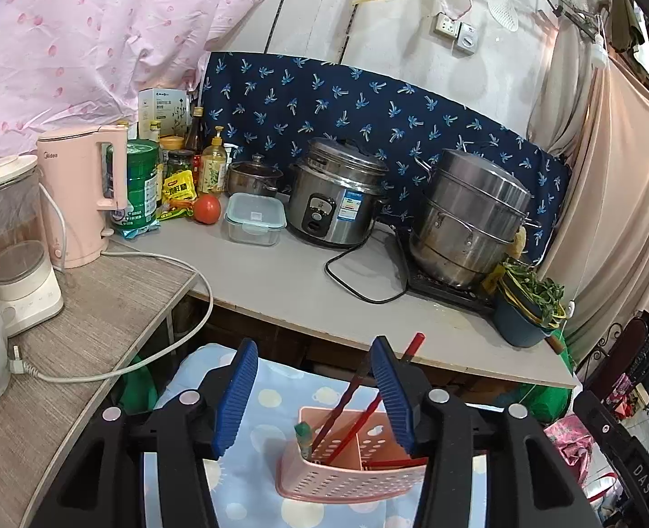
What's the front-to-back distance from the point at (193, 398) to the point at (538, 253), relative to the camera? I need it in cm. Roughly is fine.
roughly 77 cm
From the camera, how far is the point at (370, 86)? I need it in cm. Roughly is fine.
roughly 77 cm
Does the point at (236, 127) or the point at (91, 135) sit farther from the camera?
the point at (236, 127)
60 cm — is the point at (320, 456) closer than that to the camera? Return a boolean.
true
